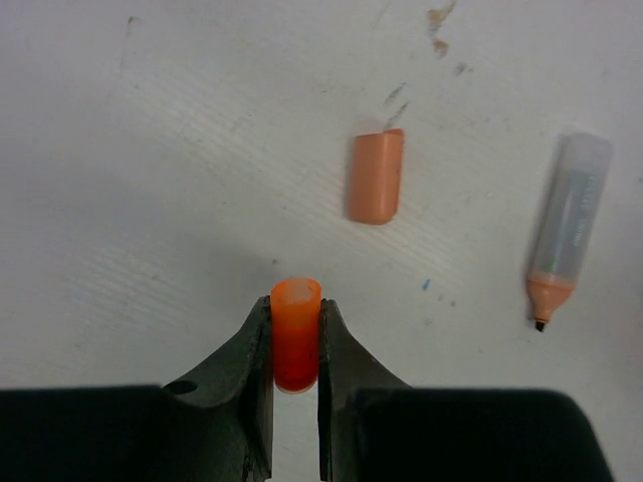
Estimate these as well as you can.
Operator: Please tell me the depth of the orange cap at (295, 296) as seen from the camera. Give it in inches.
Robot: ~5.0 inches.
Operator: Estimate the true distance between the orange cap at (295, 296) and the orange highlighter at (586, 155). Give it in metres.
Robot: ~0.164 metres.
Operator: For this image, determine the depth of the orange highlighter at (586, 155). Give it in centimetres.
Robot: ~19.1 centimetres.
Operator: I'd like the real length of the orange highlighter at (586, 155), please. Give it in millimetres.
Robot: ~101 millimetres.
